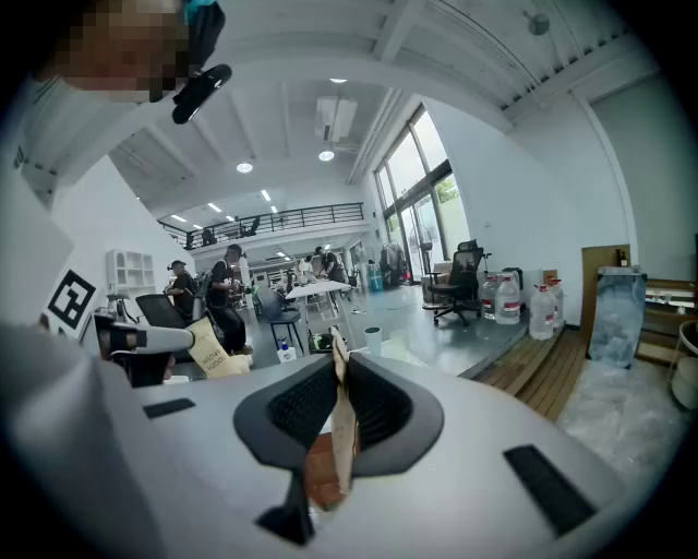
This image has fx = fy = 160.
(1) Which lies at a shorter distance from the camera: the spot at (447, 197) or the cup near (373, 340)?
Solution: The cup near (373, 340)
(2) Between the spot at (420, 167) and the spot at (261, 186), what's closest to the camera?
Solution: The spot at (420, 167)
(3) Which is farther away in this picture, the spot at (235, 232) or the spot at (243, 166)?
Solution: The spot at (235, 232)
(4) How far apart are the cup near (373, 340) and the spot at (243, 166) in real space, point to point?
Solution: 6.26 meters
(5) Is the gap between the camera and the spot at (426, 147) smaller than 2 meters? (Y/N)
Solution: N
